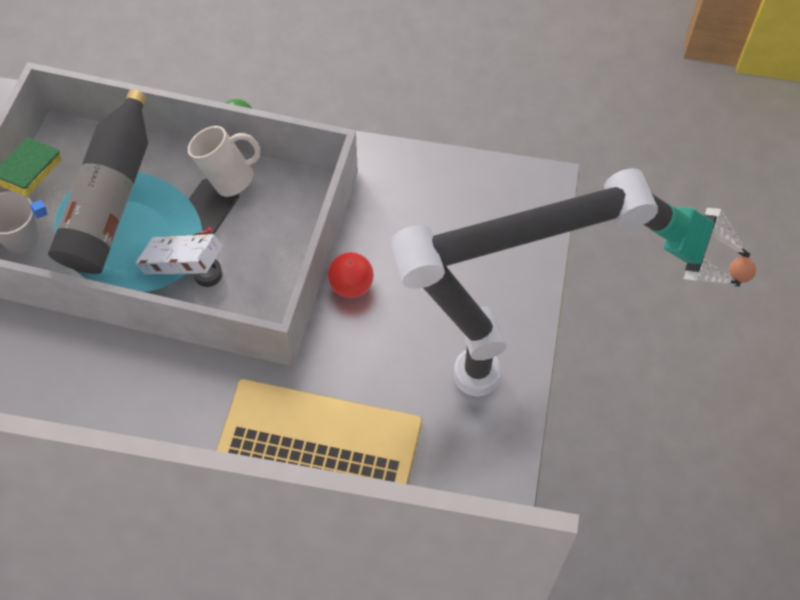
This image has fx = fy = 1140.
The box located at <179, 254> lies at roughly 6.0 feet from the camera.
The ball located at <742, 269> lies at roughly 5.7 feet from the camera.
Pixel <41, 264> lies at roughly 6.4 feet from the camera.
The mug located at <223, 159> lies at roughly 6.3 feet from the camera.
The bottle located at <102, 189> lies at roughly 5.9 feet from the camera.
